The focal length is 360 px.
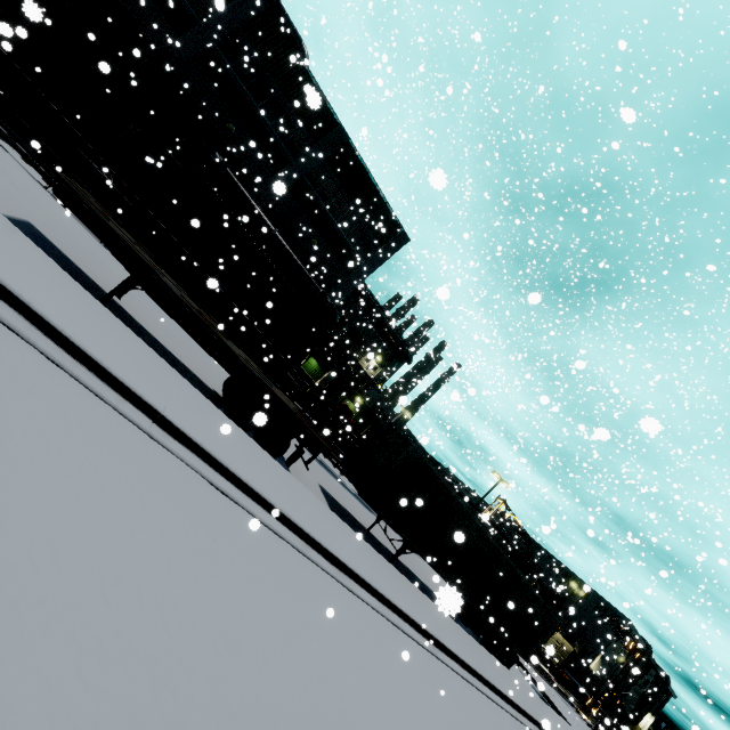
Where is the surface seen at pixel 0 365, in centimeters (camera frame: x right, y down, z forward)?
(-408, 1, 409)

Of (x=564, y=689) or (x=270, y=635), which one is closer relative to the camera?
(x=270, y=635)

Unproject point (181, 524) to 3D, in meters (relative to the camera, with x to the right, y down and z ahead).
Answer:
(-2.35, 2.04, 4.69)

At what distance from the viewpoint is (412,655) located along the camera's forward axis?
328 inches

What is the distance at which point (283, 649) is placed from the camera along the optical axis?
449cm

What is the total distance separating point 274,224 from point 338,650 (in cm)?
2378

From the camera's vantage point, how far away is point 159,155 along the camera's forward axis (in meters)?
21.2

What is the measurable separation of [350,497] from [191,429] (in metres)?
14.3

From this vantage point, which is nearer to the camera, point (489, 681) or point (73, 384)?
point (73, 384)

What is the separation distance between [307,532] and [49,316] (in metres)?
5.92

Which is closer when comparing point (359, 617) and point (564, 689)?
point (359, 617)

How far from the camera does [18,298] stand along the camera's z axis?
503 cm

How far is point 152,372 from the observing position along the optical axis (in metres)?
7.21

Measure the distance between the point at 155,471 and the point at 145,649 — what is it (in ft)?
8.43

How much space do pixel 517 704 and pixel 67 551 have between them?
53.0 ft

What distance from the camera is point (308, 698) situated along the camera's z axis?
13.8ft

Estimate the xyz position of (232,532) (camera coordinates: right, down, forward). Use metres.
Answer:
(-2.05, 2.58, 5.63)

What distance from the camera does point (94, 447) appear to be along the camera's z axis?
14.3ft

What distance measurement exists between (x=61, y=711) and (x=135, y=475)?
2.76 metres

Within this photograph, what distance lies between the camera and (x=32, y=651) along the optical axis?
2.32m

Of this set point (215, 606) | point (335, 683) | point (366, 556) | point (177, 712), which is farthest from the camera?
point (366, 556)

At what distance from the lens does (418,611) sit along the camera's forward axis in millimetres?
10734

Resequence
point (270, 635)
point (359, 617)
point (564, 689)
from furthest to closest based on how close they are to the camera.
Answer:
1. point (564, 689)
2. point (359, 617)
3. point (270, 635)
